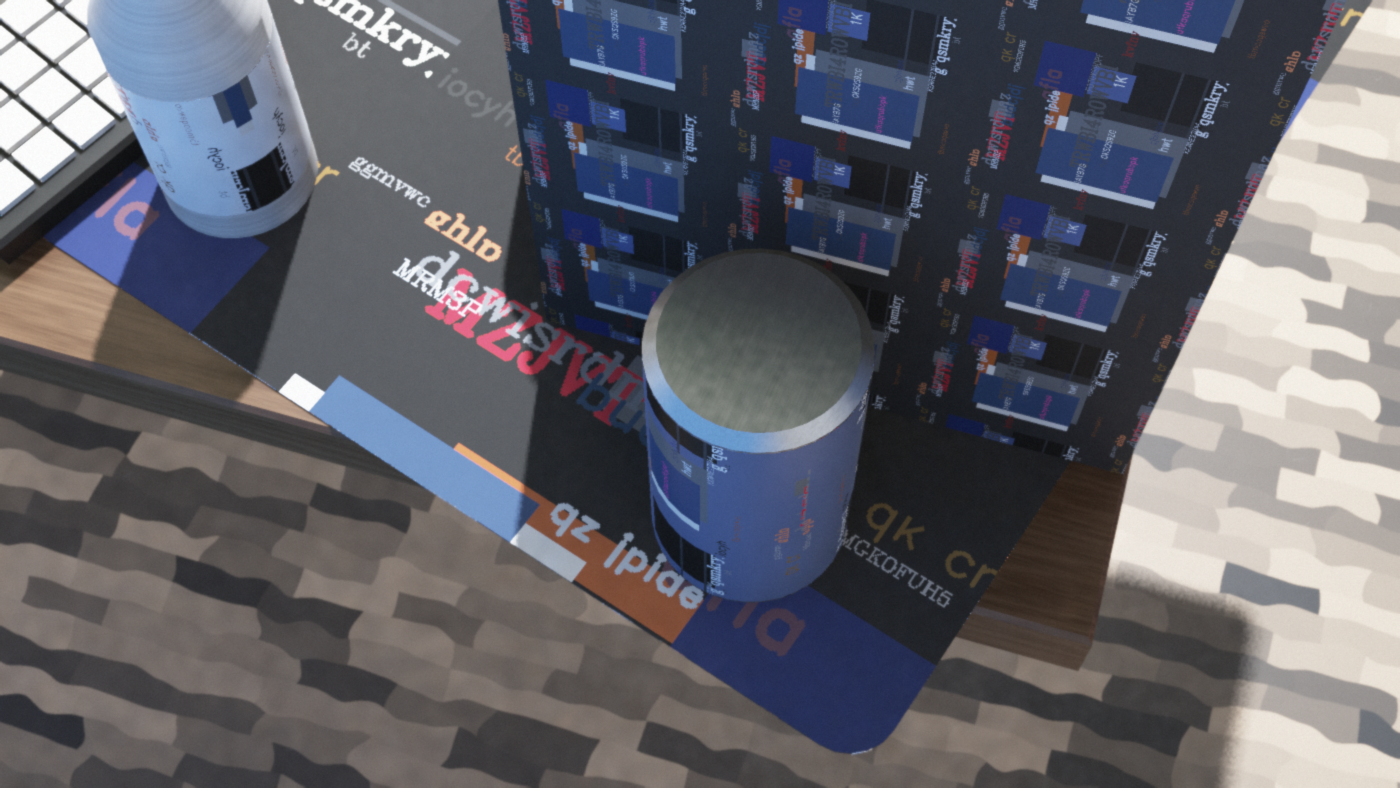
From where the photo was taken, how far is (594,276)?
62.7 cm

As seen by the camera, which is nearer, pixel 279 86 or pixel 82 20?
pixel 279 86

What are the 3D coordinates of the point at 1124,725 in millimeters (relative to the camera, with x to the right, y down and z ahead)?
(302, 236, 1321)

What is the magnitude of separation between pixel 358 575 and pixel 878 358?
832mm

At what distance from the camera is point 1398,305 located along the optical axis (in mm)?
1479

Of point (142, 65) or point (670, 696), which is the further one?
point (670, 696)

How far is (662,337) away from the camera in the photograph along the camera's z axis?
0.52m

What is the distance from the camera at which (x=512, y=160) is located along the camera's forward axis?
2.290ft

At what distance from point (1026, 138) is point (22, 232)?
0.38 metres

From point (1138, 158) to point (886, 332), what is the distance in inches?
5.30

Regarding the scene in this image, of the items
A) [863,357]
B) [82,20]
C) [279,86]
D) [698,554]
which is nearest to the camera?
[863,357]

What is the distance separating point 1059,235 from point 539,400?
0.21 meters

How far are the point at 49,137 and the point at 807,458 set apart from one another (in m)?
0.33

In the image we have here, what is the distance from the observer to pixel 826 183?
53.8 cm

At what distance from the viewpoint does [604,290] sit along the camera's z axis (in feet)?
2.08

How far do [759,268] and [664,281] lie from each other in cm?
8.7

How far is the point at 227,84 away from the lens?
0.61m

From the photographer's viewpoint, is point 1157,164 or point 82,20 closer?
point 1157,164

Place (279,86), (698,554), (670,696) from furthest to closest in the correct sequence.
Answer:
(670,696)
(279,86)
(698,554)

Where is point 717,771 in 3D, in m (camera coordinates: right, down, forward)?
(0.012, 0.265, 1.306)

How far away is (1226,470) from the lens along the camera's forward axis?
141.3cm

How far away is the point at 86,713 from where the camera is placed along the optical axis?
132.7 centimetres

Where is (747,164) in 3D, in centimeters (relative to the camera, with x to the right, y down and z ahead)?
(1.4, -6.7, 54.1)
